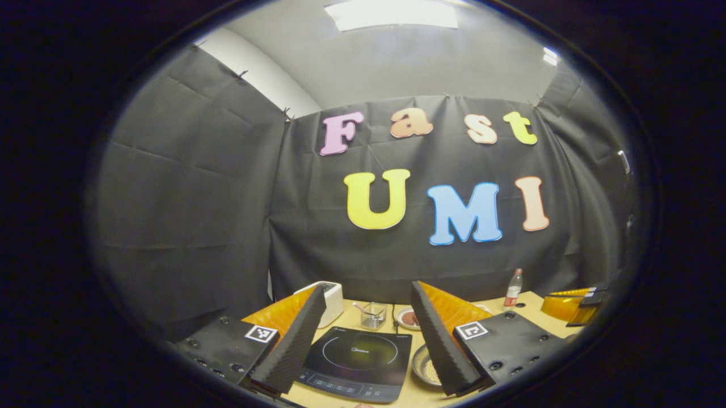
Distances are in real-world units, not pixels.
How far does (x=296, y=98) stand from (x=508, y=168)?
9.102ft

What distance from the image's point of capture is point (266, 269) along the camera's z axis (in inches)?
38.33

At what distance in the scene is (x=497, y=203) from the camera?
0.748m

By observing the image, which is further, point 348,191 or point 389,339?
point 348,191

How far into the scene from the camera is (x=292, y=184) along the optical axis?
1.175 meters

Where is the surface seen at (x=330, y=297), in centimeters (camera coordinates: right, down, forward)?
(-13.0, 41.6, 64.1)

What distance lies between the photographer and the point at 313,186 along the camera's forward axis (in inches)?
43.69

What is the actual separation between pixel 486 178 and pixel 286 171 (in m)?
1.277

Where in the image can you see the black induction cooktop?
[357,362]

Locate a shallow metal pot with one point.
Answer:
(420,369)

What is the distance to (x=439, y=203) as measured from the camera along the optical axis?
856mm

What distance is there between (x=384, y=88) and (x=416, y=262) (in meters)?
2.775

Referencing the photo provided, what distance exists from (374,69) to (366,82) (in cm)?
30.1

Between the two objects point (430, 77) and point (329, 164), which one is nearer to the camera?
point (329, 164)

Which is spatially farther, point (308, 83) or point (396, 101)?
point (308, 83)

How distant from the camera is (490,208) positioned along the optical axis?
2.488ft

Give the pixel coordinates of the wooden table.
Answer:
(405, 394)

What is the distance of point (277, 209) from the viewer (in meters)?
1.143

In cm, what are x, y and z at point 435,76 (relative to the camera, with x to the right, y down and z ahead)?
(102.7, -206.8, 176.0)

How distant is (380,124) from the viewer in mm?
1081
